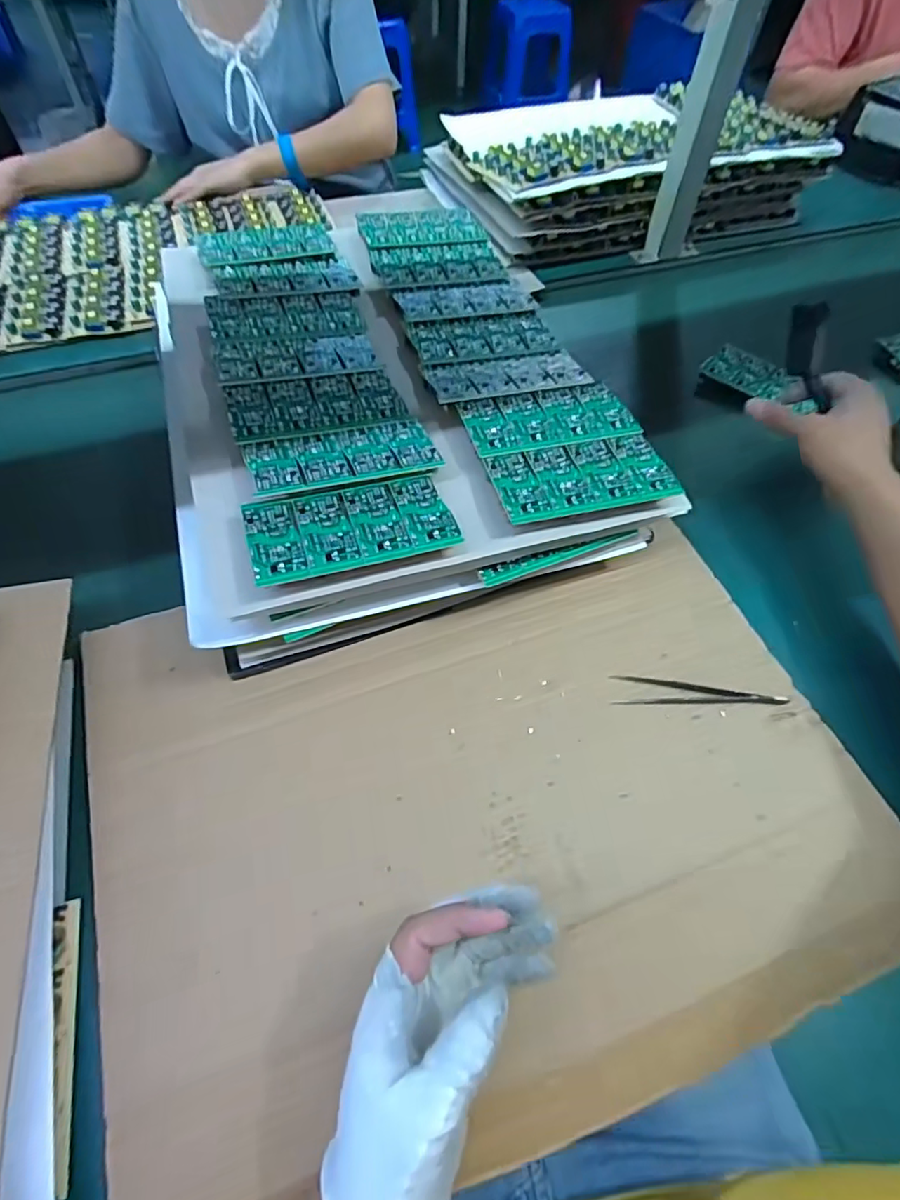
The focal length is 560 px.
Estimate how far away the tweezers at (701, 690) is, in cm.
42.2
